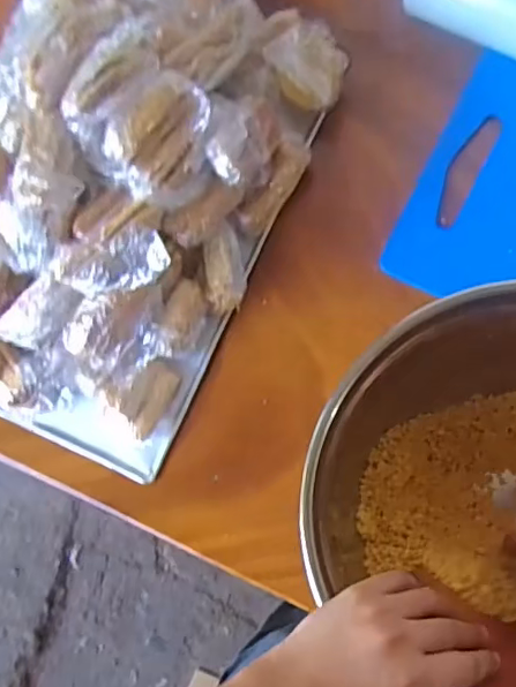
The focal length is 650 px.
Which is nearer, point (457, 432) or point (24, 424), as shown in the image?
point (457, 432)

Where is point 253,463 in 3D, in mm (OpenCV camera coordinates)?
(-1, 120, 611)

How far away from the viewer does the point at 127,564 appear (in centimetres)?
138.4

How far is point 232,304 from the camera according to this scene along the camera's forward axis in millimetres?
627

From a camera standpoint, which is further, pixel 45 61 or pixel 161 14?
pixel 161 14

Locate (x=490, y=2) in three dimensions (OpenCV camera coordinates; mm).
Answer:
(208, -285, 604)

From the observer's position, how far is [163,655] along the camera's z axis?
1.316m

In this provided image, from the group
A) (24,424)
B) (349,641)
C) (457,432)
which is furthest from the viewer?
(24,424)

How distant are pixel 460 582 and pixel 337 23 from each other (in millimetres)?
540

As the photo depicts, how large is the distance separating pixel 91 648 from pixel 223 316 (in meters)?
1.014

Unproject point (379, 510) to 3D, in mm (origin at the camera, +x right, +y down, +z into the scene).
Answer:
(103, 144, 519)

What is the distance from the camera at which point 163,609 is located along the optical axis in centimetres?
134.2

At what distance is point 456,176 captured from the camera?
631 millimetres

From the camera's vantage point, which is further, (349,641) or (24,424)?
(24,424)

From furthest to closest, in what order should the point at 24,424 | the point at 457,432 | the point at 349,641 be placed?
the point at 24,424
the point at 457,432
the point at 349,641

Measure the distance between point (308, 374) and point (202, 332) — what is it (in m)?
0.107

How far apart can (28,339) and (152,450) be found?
144mm

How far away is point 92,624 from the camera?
1.359m

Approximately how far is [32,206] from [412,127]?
14.04 inches

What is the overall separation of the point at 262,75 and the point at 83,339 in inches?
11.67

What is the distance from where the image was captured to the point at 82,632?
1.354 m

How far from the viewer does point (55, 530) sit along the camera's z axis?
142.4 cm

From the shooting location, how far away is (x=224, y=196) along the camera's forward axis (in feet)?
2.042
